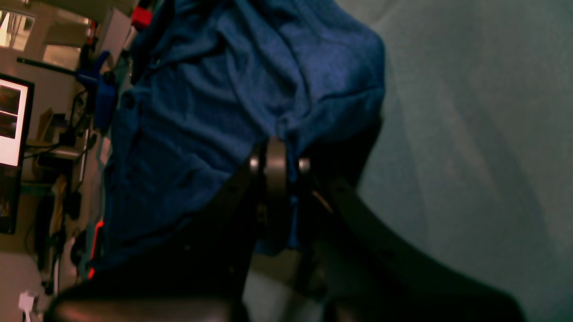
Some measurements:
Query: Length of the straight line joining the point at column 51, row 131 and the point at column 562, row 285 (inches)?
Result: 68.2 inches
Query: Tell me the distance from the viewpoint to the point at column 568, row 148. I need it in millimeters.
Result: 97 millimeters
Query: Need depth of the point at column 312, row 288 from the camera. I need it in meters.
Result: 0.170 meters
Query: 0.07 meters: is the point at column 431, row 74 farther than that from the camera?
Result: Yes
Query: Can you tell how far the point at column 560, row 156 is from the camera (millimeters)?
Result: 98 millimeters
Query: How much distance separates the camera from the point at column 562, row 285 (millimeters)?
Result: 94 millimeters
